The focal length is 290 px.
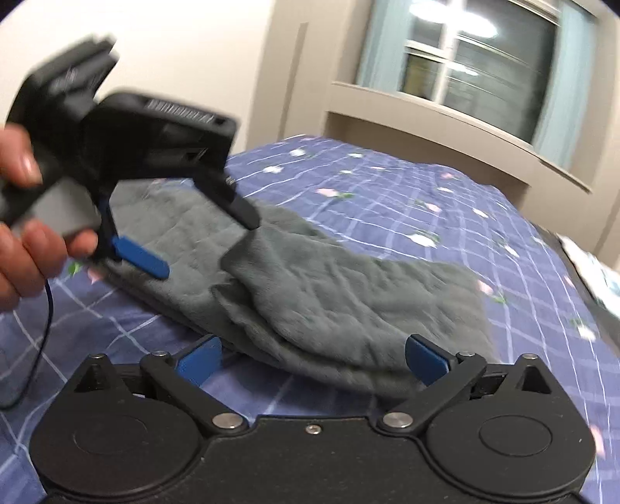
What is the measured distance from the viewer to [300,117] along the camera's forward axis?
167.3cm

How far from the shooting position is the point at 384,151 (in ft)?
5.796

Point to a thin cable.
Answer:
(43, 341)

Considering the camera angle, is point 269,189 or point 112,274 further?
point 269,189

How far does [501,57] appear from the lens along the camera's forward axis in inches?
59.93

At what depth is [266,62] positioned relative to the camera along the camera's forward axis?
154.6 cm

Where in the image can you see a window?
[484,66]

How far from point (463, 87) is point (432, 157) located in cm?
89.0

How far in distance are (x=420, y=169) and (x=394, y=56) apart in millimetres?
1239

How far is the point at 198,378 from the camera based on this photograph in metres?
0.103

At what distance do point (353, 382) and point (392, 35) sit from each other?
226.0 cm

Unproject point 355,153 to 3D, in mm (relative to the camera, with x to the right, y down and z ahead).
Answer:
(157, -433, 1042)

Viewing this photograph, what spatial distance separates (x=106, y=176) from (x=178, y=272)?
0.135m

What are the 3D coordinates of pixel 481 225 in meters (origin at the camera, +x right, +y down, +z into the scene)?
(0.406, -0.102, 0.617)

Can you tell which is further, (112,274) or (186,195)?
(186,195)

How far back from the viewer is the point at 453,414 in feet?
0.181

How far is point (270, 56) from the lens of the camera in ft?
4.987

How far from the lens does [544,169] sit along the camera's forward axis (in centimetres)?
125.2
